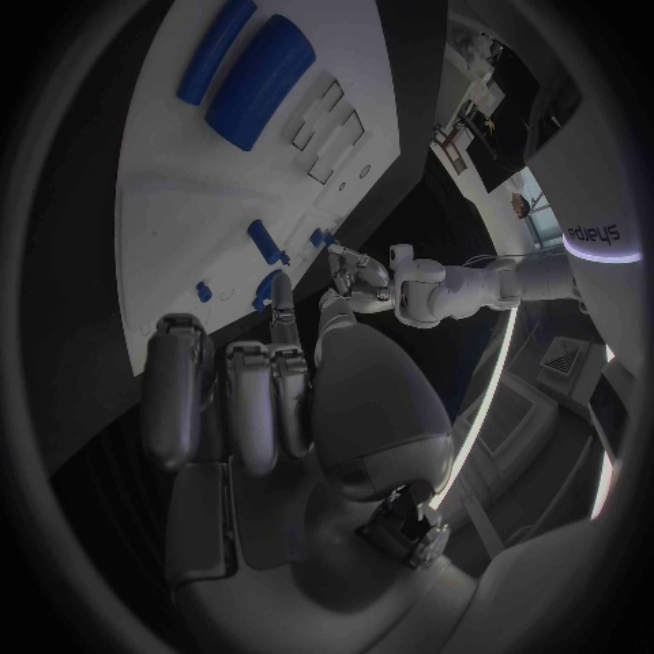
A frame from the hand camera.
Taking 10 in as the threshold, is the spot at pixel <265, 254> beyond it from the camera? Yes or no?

No

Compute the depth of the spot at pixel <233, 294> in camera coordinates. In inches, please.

10.2

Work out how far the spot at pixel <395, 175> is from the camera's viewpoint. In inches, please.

15.2

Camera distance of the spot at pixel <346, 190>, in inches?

10.5

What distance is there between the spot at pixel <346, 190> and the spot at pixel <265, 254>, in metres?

0.186

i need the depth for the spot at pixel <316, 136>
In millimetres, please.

130

